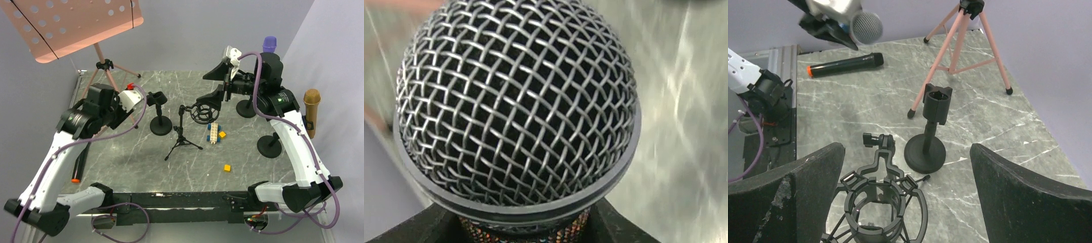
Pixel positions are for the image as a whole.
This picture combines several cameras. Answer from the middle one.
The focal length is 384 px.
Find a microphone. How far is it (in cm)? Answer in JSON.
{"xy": [516, 103], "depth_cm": 7.0}
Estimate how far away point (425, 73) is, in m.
0.075
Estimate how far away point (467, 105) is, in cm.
7.1
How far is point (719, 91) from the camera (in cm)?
36.2
